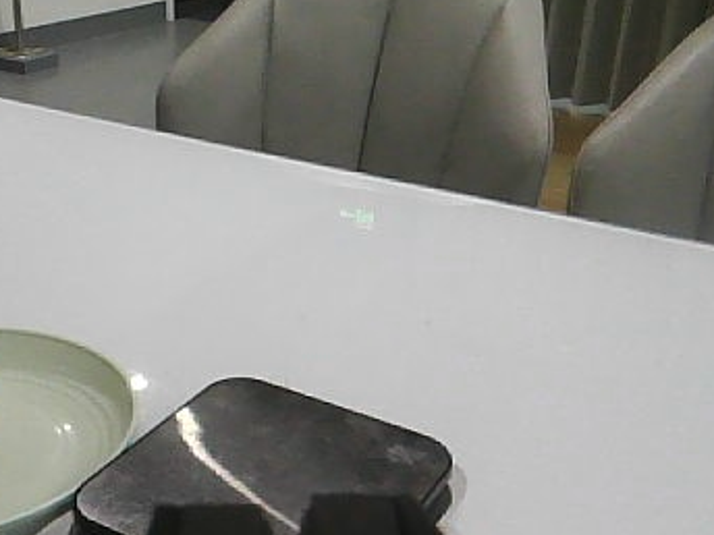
Question: For the spot at pixel (156, 272) and the spot at pixel (441, 65), whose distance to the camera is larger? Answer in a sentence.
Answer: Of the two, the spot at pixel (156, 272) and the spot at pixel (441, 65), the farther is the spot at pixel (441, 65).

Question: Work out how far the spot at pixel (461, 73) is from the camera's viewpoint. Measure in centimeters. Answer in a sentence.
Answer: The distance between the lens and the spot at pixel (461, 73) is 119 centimeters.

Question: Please report the distance between the lens and the spot at pixel (245, 388). Measure in centimeters. Answer in a sentence.
Answer: In camera coordinates, the spot at pixel (245, 388) has a depth of 53 centimeters.

Question: What's the depth of the spot at pixel (25, 482) in this frame in centimeters? Answer in a sentence.
Answer: By my estimate, the spot at pixel (25, 482) is 49 centimeters from the camera.

Question: I'd like to know which is nearer the camera: the spot at pixel (708, 117) or the spot at pixel (592, 444). Answer in a sentence.
Answer: Between the spot at pixel (708, 117) and the spot at pixel (592, 444), the lens is nearest to the spot at pixel (592, 444).

Question: What's the straight distance from the spot at pixel (461, 73) over to the spot at pixel (592, 444) in centimeters? Answer in a sentence.
Answer: Measured in 3D, the distance from the spot at pixel (461, 73) to the spot at pixel (592, 444) is 70 centimeters.

Question: Can you estimate how far the spot at pixel (25, 482) is from the spot at pixel (441, 65) in centimeters? Answer in a sentence.
Answer: The straight-line distance between the spot at pixel (441, 65) and the spot at pixel (25, 482) is 84 centimeters.

Question: Not the pixel distance, the real one: how far is the spot at pixel (708, 117) from the spot at pixel (245, 388) in centimeters? Answer in a sentence.
Answer: Taking depth into account, the spot at pixel (708, 117) and the spot at pixel (245, 388) are 74 centimeters apart.

